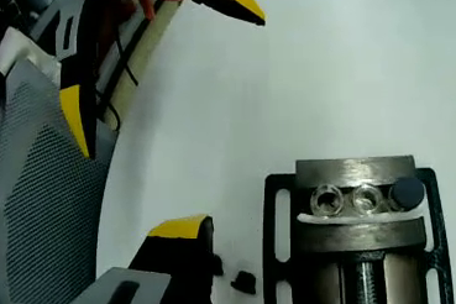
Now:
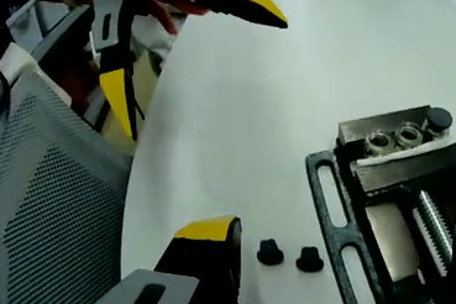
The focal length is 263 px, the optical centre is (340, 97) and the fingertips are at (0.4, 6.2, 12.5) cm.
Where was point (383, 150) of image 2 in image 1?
[333, 209]
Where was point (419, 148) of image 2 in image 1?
[375, 217]
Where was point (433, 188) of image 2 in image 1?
[381, 259]
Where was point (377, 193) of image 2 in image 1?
[314, 255]
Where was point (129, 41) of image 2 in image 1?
[97, 39]
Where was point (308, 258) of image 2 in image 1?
[245, 281]
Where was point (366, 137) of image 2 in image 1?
[318, 188]
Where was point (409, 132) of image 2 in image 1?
[371, 194]
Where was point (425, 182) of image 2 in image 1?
[372, 256]
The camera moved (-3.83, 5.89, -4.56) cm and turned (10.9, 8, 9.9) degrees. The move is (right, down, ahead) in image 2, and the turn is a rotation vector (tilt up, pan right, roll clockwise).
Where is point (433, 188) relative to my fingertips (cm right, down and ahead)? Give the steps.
Same point in image 1: (381, 259)
Lens distortion: too large to triangulate
Depth by eye ≈ 16.7 cm
Right of the camera ≈ 6.5 cm
Down from the camera ≈ 6.4 cm
Offset = (right, down, depth) − fingertips = (6.5, 6.4, 16.7) − (0.4, 6.2, 12.5) = (6.1, 0.2, 4.2) cm
Is that point where the fingertips would close? no
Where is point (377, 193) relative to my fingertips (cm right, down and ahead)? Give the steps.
Same point in image 1: (314, 255)
Lens distortion: too large to triangulate
Depth by eye ≈ 15.6 cm
Right of the camera ≈ 2.3 cm
Down from the camera ≈ 6.0 cm
Offset = (right, down, depth) − fingertips = (2.3, 6.0, 15.6) − (0.4, 6.2, 12.5) = (1.9, -0.2, 3.1) cm
Is that point where the fingertips would close? no
